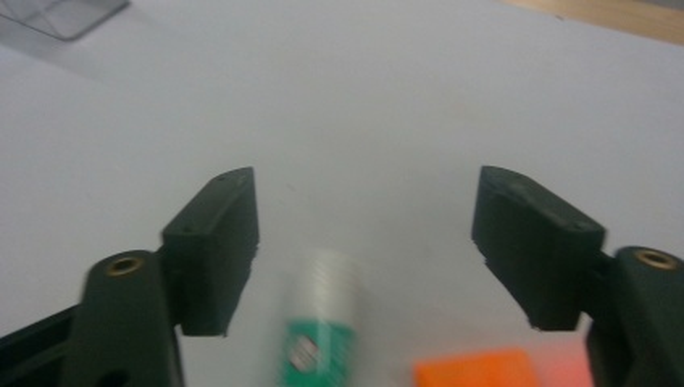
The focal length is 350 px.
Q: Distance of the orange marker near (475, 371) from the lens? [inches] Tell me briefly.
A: Close to 4.8 inches.
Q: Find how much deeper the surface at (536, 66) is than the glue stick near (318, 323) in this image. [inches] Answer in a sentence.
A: The surface at (536, 66) is 4.7 inches farther back.
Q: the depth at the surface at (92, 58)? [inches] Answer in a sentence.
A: It's roughly 8.8 inches from the lens.
